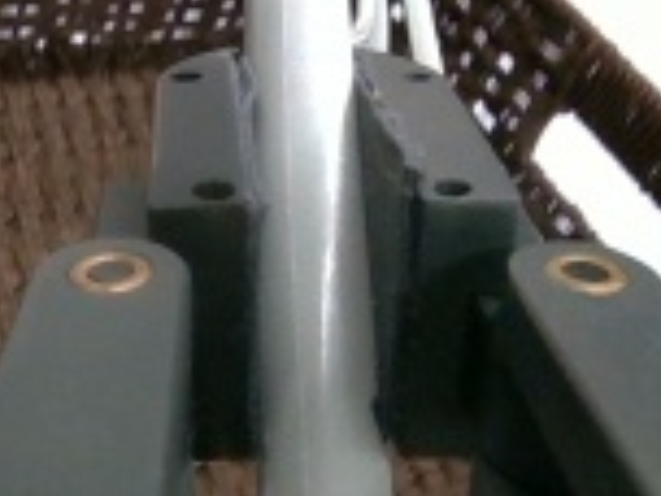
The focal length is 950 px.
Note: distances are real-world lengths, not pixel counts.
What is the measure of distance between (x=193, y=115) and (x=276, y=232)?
1.6 centimetres

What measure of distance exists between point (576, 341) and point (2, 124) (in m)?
0.301

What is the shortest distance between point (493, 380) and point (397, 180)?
0.069ft

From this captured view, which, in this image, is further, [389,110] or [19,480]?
[389,110]

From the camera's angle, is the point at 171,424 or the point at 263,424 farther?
the point at 263,424

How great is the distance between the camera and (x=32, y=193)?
0.320 m

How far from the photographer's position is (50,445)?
0.060 m

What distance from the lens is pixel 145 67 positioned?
1.268ft

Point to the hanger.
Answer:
(306, 197)

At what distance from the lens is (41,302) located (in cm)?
7.4

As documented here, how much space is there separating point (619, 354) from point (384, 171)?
1.35 inches

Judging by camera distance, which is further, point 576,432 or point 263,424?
point 263,424

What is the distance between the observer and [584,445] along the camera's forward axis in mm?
68

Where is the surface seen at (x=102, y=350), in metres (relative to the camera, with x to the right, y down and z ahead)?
(-0.017, 0.008, 0.069)

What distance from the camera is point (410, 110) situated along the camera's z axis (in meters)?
0.104

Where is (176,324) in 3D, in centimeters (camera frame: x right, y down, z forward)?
(-1.2, 0.6, 7.3)

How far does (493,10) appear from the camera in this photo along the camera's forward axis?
33.3 cm

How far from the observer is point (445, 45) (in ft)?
1.154
